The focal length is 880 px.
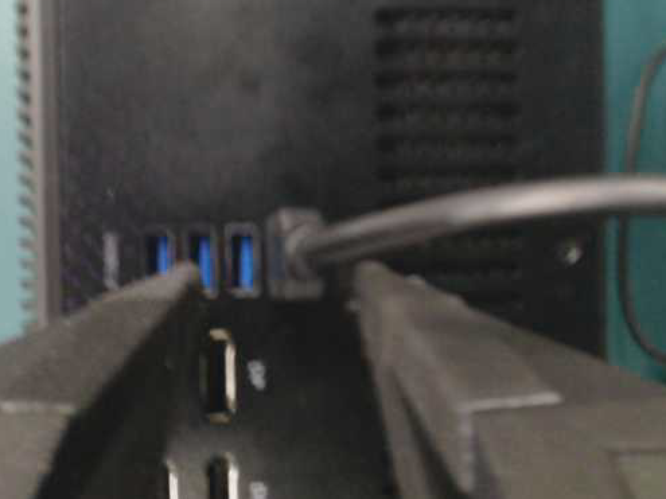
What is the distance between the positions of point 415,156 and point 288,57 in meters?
0.030

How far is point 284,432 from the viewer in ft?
0.545

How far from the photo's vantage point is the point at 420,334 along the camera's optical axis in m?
0.111

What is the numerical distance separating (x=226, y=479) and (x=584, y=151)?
3.69 inches

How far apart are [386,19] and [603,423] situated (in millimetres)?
99

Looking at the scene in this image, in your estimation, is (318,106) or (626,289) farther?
(626,289)

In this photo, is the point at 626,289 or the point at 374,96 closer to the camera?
the point at 374,96

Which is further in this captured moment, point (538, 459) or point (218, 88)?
point (218, 88)

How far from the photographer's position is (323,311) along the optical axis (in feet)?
0.548

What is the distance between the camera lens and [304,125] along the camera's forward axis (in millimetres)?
159

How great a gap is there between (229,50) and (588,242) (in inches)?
3.10

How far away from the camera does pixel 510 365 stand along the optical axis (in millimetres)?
98

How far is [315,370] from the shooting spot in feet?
0.545

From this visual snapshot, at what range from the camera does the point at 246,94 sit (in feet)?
0.515

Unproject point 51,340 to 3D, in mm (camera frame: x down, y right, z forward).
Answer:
(11, -35, 106)

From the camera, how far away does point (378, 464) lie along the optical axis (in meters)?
0.172

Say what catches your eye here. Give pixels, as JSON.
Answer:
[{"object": "USB", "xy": [293, 257]}]

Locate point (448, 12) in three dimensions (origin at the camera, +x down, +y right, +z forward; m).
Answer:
(-0.044, 0.021, 0.165)
